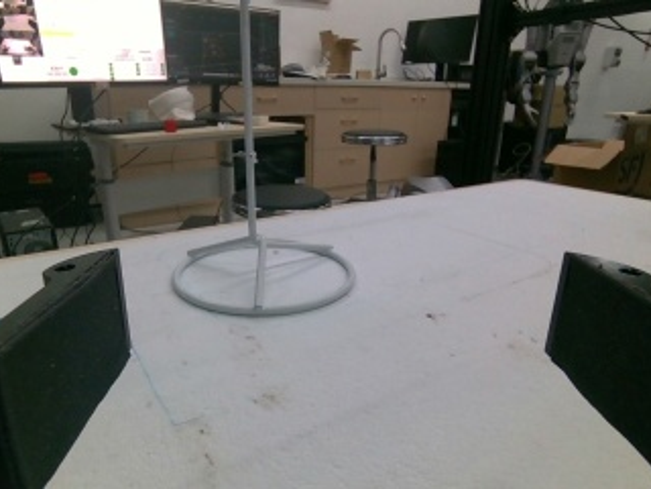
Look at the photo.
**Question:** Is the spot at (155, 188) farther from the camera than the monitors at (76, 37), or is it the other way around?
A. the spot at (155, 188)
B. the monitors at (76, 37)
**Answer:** A. the spot at (155, 188)

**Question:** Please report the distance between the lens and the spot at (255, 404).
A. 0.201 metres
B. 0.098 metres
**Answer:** A. 0.201 metres

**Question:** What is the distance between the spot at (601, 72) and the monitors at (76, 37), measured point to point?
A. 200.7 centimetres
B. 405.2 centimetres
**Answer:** B. 405.2 centimetres

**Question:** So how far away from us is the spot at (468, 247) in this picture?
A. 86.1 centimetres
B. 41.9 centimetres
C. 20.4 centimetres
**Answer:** B. 41.9 centimetres

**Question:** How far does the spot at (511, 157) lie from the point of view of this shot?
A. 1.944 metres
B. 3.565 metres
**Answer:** B. 3.565 metres

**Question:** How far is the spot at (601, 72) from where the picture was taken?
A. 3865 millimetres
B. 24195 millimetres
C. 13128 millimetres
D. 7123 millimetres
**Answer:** A. 3865 millimetres

